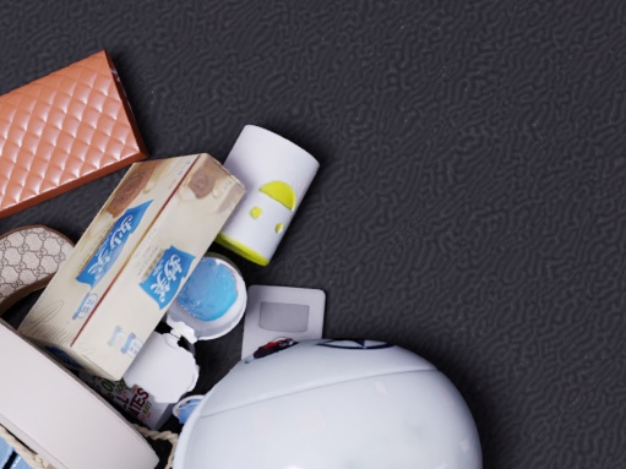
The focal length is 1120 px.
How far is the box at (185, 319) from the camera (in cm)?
102.9
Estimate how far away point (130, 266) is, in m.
0.983
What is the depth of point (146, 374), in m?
1.036
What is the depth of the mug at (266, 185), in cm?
104.8
